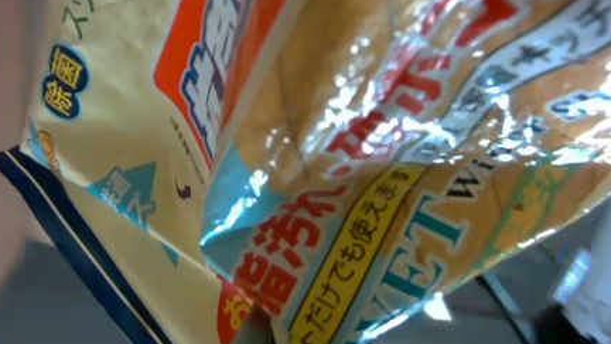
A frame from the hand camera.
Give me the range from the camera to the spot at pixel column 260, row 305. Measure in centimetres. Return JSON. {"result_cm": 8.3}
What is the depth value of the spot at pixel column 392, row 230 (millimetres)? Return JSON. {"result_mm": 82}
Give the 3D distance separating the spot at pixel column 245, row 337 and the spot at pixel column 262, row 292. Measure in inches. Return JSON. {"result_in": 0.4}
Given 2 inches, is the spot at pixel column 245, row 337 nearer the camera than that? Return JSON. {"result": false}
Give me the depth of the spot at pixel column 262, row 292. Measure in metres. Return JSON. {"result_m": 0.084}
